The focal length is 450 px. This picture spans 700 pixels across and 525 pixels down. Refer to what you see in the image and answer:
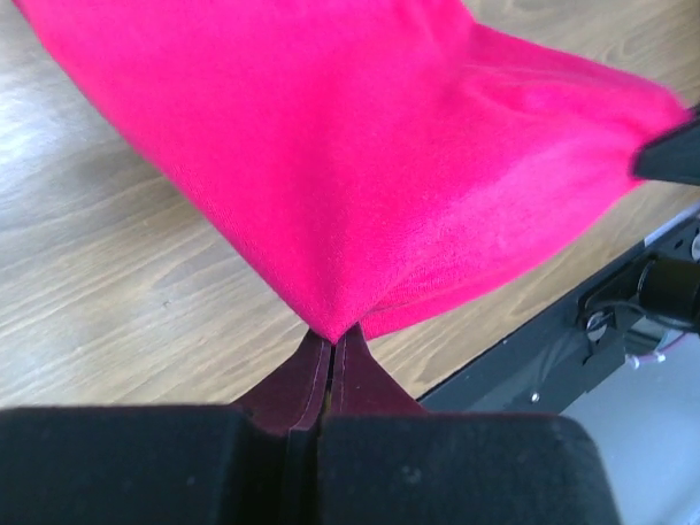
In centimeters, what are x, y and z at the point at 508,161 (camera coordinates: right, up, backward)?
(5.8, 3.7, -16.3)

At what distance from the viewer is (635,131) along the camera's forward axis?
0.190 meters

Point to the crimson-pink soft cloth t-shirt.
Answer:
[366, 138]

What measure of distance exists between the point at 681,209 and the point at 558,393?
24.8 cm

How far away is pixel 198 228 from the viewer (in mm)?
263

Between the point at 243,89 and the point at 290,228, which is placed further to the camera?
the point at 243,89

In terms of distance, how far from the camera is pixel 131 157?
24.0 centimetres

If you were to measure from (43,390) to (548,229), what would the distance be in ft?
0.880

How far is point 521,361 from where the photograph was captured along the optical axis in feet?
1.363

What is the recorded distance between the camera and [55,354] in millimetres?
243

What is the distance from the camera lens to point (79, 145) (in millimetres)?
229

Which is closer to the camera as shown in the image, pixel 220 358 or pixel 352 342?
pixel 352 342

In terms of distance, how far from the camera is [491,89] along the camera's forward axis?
19.3cm

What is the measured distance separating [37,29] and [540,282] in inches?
15.49

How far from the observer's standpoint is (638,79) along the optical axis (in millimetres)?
194

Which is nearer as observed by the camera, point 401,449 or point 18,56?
point 401,449

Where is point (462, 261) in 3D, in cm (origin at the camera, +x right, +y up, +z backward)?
(3.9, 0.0, -15.7)

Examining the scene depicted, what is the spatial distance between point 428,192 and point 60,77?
0.631ft
